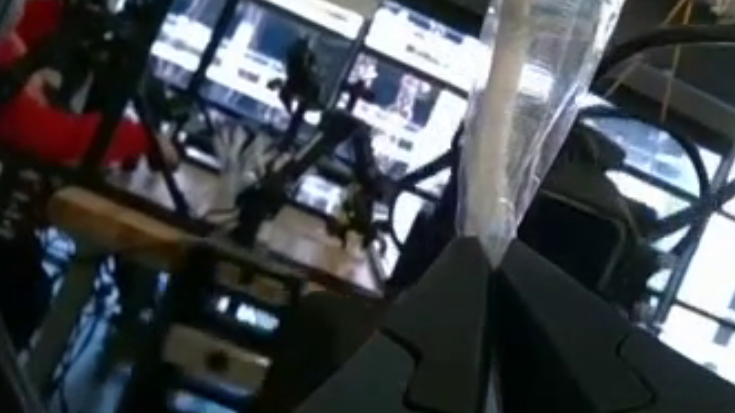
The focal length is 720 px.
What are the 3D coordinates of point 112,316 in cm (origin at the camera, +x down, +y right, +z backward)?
(37.8, -88.5, -264.5)

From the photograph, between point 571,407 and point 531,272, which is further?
point 531,272

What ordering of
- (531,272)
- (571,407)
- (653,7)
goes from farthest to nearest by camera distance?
1. (653,7)
2. (531,272)
3. (571,407)

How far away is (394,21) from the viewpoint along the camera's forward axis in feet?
14.040

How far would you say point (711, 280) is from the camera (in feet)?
14.757

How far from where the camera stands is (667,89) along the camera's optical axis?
438.4 cm

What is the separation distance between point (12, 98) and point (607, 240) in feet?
5.146

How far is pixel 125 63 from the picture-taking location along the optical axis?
5.373 feet

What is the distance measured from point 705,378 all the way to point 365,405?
3.1 cm

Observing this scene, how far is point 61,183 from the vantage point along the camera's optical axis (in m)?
1.523

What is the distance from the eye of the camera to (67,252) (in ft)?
4.948

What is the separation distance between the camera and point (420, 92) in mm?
4300

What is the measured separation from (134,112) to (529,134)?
166.6 cm

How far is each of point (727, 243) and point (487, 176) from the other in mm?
4966

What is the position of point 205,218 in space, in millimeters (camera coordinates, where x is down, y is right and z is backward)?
(23, -348, -1617)

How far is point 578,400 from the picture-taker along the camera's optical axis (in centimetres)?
6.6

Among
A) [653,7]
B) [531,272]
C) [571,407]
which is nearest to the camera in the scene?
[571,407]

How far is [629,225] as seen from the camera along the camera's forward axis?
227mm

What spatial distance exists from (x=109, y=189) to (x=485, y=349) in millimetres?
1602

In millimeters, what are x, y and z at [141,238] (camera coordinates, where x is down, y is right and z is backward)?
(60, -437, -1462)

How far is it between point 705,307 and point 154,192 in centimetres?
391.7

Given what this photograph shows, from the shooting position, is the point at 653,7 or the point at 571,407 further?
the point at 653,7
